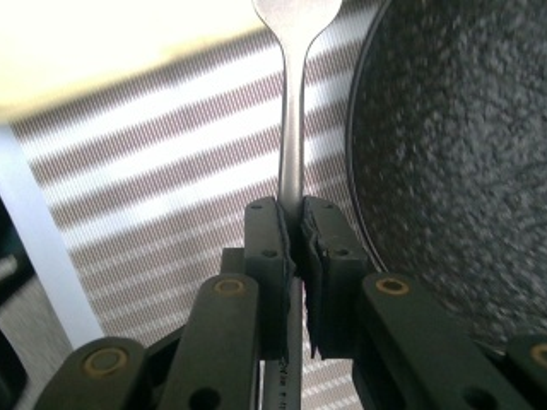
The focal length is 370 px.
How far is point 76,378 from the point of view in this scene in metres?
0.050

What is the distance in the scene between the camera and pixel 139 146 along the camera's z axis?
0.172 metres

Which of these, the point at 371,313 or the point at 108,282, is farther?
the point at 108,282

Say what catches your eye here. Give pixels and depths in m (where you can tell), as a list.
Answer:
- metal utensil (291, 128)
- tray (65, 52): 0.162 m
- dark plate (493, 171): 0.178 m

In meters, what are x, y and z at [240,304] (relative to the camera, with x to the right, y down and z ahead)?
(-0.006, 0.018, 0.066)

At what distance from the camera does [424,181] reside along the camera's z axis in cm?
17.3

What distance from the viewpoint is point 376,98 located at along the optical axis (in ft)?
0.521

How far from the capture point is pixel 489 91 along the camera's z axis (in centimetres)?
17.2

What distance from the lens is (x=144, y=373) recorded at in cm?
5.4

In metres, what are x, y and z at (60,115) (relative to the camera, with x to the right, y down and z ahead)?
(-0.098, -0.041, 0.166)

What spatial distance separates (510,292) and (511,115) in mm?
85

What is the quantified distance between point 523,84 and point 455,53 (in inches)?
1.45

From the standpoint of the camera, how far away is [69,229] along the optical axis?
0.176 meters

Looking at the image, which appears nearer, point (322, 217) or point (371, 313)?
point (371, 313)

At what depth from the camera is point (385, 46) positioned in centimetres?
15.4

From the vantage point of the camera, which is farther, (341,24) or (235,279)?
(341,24)

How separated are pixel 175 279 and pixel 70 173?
0.071 m

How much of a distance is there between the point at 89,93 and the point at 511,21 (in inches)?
7.47
